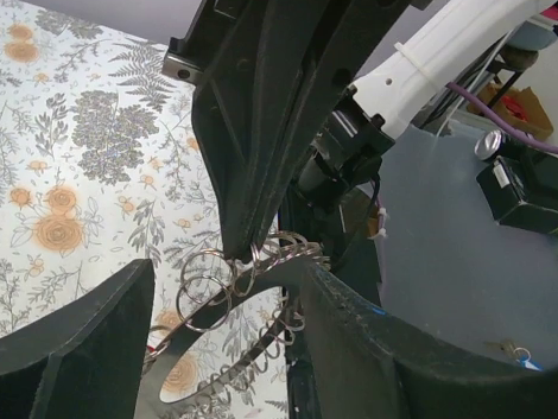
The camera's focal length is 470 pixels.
Input: Could you check if pixel column 54, row 342 is closer to the camera than 4 cm? (yes/no)
Output: No.
Input: Report the depth value at pixel column 167, row 304.
Output: About 43.5 cm.
Input: how far away is pixel column 286, row 45 from the camera in this shot
Output: About 17.0 cm.
